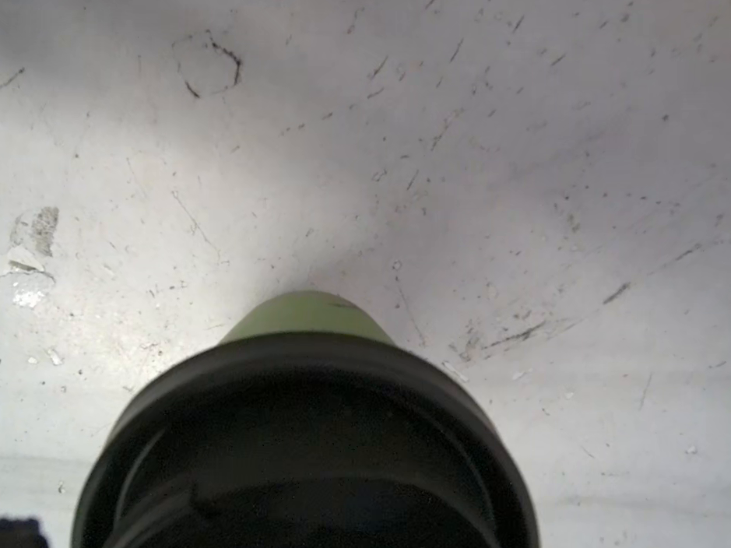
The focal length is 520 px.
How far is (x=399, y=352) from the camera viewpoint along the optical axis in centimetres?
9.4

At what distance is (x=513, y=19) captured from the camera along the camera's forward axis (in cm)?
18.8

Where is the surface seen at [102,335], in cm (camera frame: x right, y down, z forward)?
(-10.5, 2.3, 19.7)

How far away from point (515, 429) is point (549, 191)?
0.086m

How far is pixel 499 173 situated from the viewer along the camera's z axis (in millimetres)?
196

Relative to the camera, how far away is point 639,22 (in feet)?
0.627

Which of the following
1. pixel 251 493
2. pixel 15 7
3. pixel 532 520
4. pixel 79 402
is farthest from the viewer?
pixel 79 402

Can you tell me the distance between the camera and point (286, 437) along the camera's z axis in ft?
0.255

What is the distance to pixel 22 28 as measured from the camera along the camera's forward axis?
0.177m

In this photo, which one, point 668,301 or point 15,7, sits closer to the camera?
point 15,7

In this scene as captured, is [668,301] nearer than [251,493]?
No

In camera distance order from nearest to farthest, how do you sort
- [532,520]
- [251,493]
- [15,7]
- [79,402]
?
[251,493], [532,520], [15,7], [79,402]

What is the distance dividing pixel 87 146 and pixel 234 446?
152mm

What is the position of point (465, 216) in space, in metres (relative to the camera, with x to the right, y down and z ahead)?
(0.035, -0.019, 0.198)

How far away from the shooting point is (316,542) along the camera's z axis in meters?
0.073

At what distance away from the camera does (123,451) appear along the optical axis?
0.283ft

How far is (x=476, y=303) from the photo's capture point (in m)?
0.204

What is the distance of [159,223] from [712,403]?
220mm

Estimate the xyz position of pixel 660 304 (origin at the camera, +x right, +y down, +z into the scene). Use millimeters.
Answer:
(106, 12, 208)

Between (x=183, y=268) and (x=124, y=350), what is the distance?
4.1cm

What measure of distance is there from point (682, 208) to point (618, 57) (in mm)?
54

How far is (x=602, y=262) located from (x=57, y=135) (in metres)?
0.204
